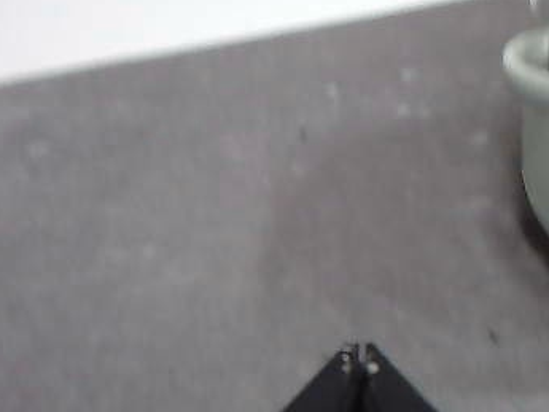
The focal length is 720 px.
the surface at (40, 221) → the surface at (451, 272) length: 28.0cm.
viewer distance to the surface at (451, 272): 35.0cm.
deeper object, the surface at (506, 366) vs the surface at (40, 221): The surface at (40, 221).
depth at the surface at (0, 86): 80.0cm.
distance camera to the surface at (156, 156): 54.9cm.
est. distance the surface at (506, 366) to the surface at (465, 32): 43.3cm.
